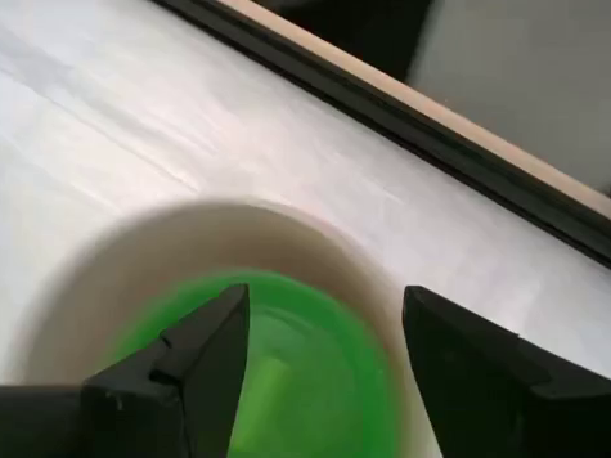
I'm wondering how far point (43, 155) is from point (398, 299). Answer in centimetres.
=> roughly 30 centimetres
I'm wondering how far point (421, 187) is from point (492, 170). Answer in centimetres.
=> roughly 5 centimetres
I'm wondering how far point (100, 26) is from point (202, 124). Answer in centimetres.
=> roughly 16 centimetres
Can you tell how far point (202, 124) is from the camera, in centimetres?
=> roughly 33 centimetres
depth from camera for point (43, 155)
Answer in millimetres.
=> roughly 332 millimetres
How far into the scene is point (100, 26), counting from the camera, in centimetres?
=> roughly 38 centimetres
